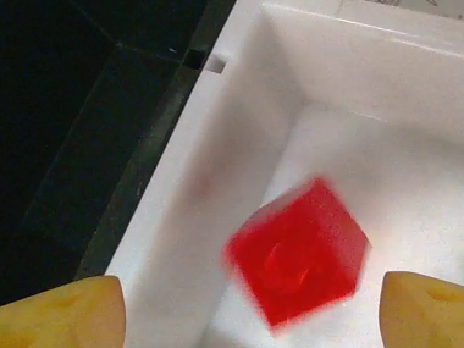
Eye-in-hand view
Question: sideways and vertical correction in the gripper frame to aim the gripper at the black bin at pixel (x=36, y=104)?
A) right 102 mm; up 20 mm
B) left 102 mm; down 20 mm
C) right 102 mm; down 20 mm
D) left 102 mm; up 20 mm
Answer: B

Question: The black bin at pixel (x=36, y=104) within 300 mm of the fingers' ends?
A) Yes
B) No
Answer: A

